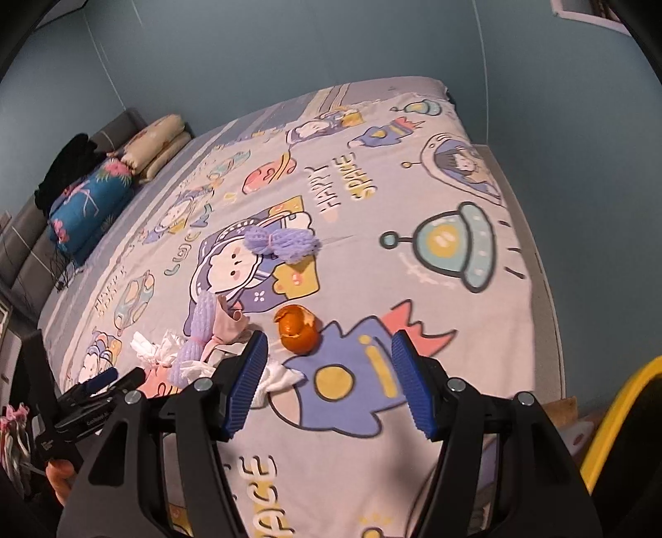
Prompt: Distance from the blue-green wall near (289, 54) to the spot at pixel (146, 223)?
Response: ~121.5 centimetres.

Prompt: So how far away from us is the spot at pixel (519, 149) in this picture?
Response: ~79.0 centimetres.

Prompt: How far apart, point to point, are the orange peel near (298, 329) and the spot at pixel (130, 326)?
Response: ~44.1 centimetres.

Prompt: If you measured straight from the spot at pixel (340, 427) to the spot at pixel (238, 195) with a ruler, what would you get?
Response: ~56.8 centimetres.

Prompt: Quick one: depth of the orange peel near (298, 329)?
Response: ~28.7 centimetres.

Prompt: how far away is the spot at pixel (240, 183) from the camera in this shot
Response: ~64.5 centimetres.

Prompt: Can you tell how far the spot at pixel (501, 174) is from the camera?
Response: ~104.1 centimetres.

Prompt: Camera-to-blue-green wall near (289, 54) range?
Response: ~107.4 centimetres.

